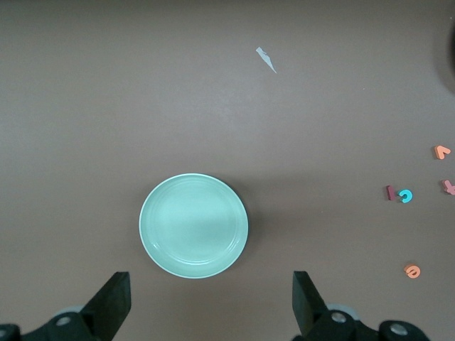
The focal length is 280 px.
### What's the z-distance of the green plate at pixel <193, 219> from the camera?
51.6 centimeters.

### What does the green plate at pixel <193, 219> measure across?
19.6 centimeters.

